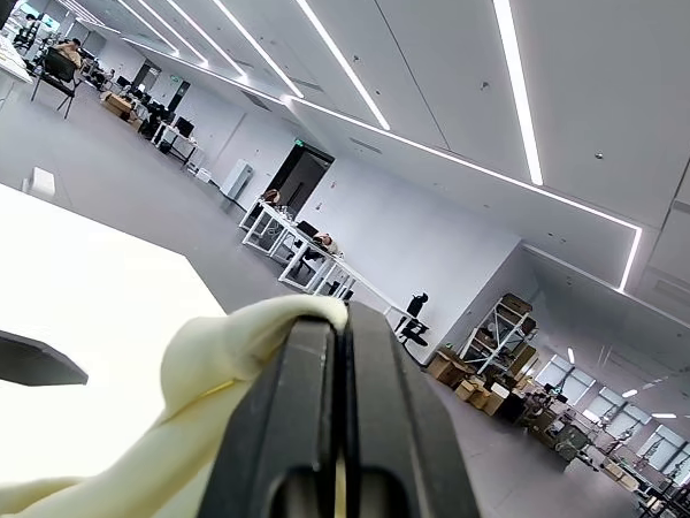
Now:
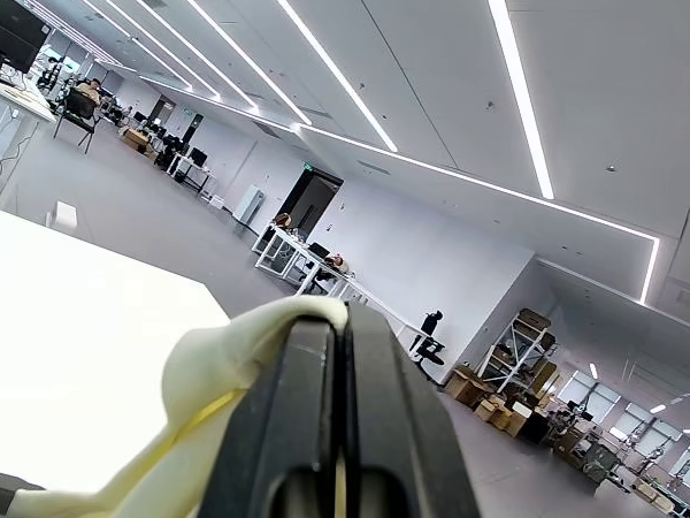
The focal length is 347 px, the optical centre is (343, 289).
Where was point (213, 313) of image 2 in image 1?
[192, 285]
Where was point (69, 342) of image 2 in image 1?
[38, 305]
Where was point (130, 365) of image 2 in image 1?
[102, 331]
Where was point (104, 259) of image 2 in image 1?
[78, 225]
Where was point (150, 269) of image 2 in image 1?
[127, 238]
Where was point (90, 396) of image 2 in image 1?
hidden
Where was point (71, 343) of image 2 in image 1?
[41, 306]
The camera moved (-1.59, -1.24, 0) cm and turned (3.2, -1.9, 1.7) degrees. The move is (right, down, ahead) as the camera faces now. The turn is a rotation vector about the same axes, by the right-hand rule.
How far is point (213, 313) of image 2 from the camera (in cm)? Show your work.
Same point in image 1: (192, 285)
Lens distortion: small
With the camera's turn undone = (192, 285) rotated by (-3.2, 1.9, -1.7) degrees = (206, 309)
Disparity in x = 206 - 213 = -7 px, too small to triangulate
Estimated depth ≈ 85.0 cm
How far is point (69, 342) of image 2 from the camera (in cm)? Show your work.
Same point in image 1: (38, 305)
Lens distortion: small
With the camera's turn undone = (38, 305) rotated by (-3.2, 1.9, -1.7) degrees = (57, 332)
Disparity in x = 57 - 69 = -12 px
Pixels from centre = 57 - 343 = -286 px
Depth = (focal length · move right - pixels from centre · move ahead) / disparity = (347 · (-1.59) - (-286) · 0) / (-12) = (-551.73 - 0) / (-12) = -551.73 / (-12) = 46.0 cm
